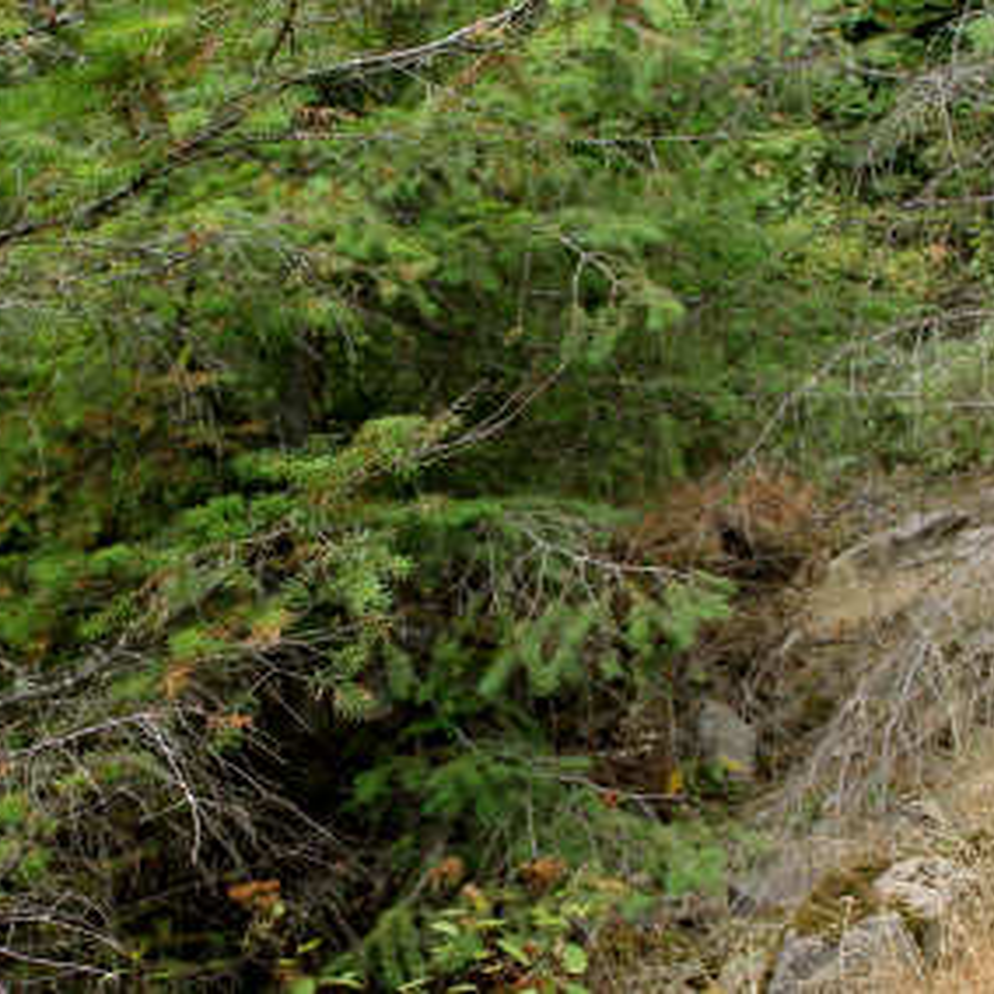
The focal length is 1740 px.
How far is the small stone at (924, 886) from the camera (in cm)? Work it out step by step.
Edges: (869, 888), (978, 875)
Actual size ≈ 35.0 cm
Apparent size = √((978 - 869)² + (888 - 875)²) = 110 px
Depth = focal length × actual size / apparent size = 1740 × 35.0 / 110 = 553.6 cm
